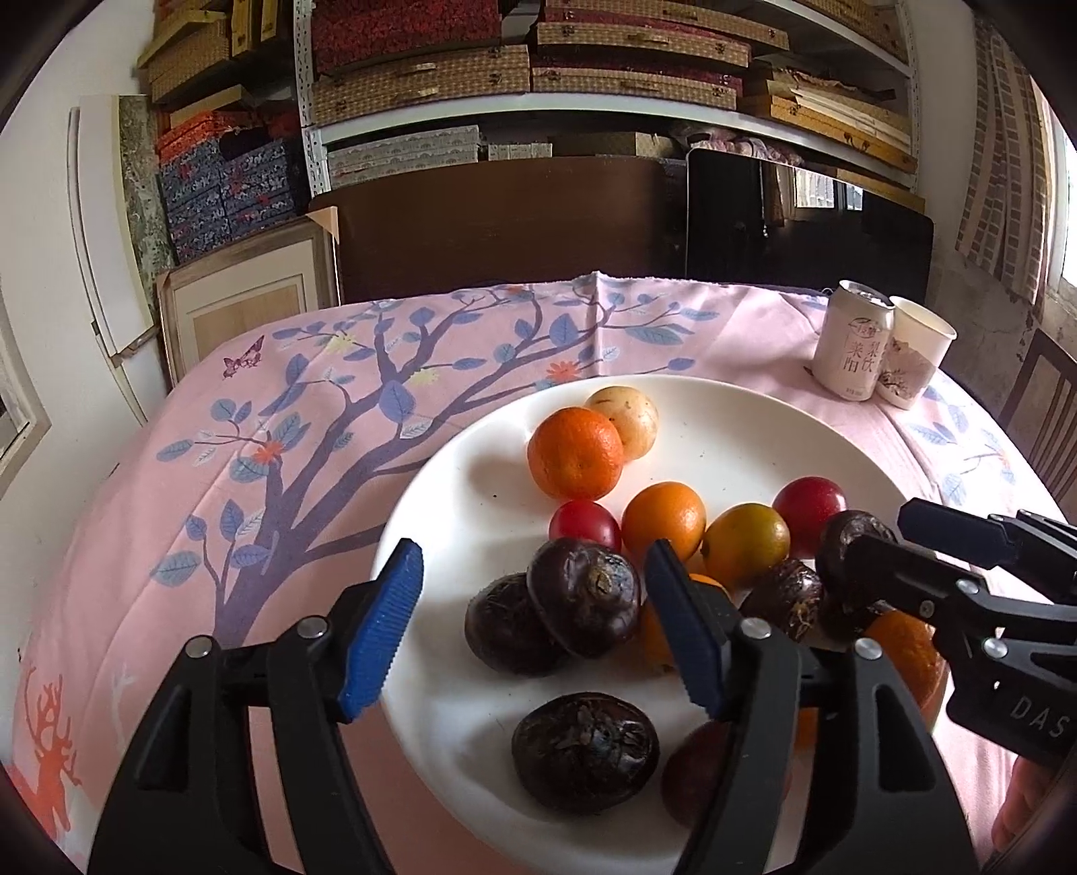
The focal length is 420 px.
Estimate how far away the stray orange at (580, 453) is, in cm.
19.3
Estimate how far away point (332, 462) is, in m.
0.240
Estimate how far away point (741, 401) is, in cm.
22.8
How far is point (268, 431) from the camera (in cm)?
27.4
